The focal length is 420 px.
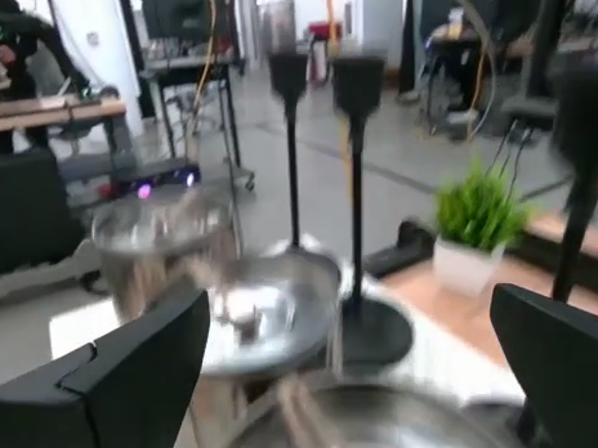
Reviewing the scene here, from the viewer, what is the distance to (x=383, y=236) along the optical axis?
2.388 meters

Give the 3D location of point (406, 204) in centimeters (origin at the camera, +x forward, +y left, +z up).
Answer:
(280.4, -72.7, 13.4)

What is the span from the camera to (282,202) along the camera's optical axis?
117.34 inches

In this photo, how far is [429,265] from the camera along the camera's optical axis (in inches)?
22.73

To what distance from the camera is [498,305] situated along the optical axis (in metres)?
0.103

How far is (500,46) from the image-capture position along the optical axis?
12.376 feet

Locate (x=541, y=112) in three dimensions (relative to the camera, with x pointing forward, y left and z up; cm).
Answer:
(85.1, -50.4, 23.1)

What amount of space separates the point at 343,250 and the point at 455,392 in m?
2.073

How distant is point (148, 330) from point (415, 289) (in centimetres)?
48.8

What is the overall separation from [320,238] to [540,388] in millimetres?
2353

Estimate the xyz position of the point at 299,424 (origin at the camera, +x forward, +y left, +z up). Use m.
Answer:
(0.134, 0.000, -0.065)

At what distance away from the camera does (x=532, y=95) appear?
90.1 cm

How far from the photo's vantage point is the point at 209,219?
22.8 centimetres

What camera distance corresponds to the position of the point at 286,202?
2.976m

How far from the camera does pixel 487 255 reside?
0.460m

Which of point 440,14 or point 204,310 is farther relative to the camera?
point 440,14

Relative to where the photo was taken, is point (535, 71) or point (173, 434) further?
point (535, 71)

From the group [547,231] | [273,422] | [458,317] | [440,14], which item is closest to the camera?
[273,422]

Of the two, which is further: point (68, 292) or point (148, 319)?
point (68, 292)

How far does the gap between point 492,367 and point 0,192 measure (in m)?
2.190

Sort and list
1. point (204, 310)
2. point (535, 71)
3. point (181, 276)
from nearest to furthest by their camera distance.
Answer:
point (204, 310) < point (181, 276) < point (535, 71)

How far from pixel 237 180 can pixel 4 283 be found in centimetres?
177.9

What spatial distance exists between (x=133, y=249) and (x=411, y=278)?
423 mm
